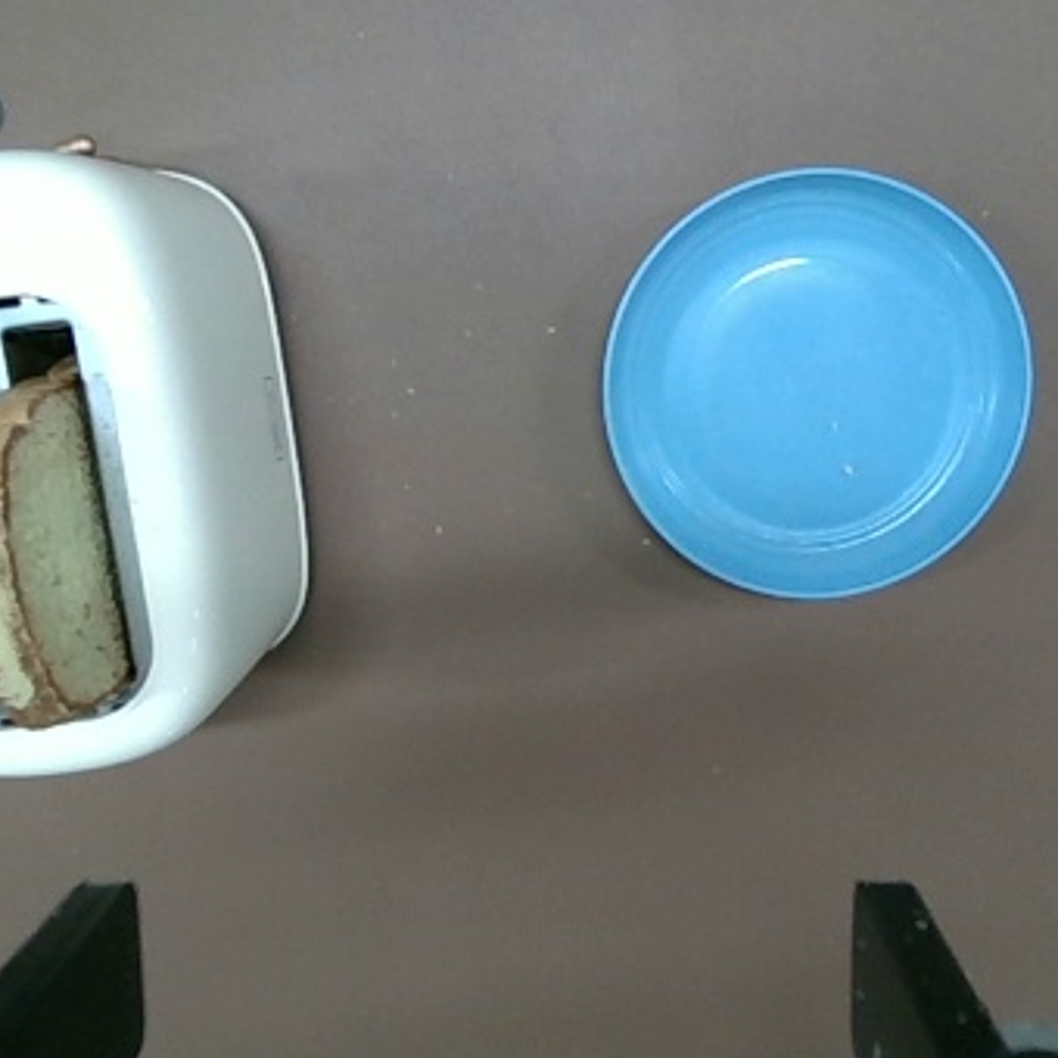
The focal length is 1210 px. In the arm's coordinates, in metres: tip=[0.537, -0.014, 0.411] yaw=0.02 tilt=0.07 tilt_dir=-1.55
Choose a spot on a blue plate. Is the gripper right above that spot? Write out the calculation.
Blue plate: at (819, 343)
Spot straight below the gripper: (555, 439)
Gap right in the image ≈ 0.125 m
Gap up in the image ≈ 0.044 m
Image right, in the arm's axes = (cos(yaw), sin(yaw)) = (cos(0.02), sin(0.02)) = (1.000, 0.020)
Image up, in the arm's axes = (-sin(yaw), cos(yaw)) = (-0.020, 1.000)
Move = gap right * image right + gap up * image up = 0.125 * (1.000, 0.020) + 0.044 * (-0.020, 1.000) = (0.124, 0.046) m
Goal = tip + move = (0.537, -0.014) + (0.124, 0.046) = (0.661, 0.032) m
Length of the move = sqrt(0.124^2 + 0.046^2) = 0.132 m
Lined up (within 0.02 m)? 0.132 >= 0.02, so no
